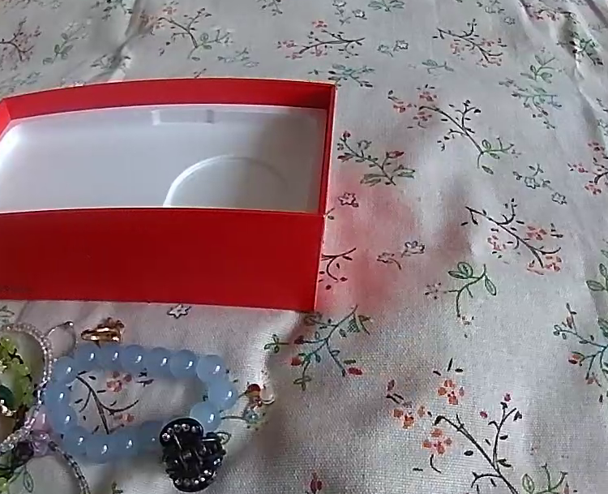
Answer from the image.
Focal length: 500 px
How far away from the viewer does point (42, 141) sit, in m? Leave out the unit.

0.234

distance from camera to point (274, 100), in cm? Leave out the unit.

23.7

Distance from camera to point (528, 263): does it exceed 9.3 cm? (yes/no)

Yes.

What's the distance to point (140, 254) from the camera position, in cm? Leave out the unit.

18.9

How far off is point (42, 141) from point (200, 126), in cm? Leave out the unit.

8.6

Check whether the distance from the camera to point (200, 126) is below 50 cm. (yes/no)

Yes.

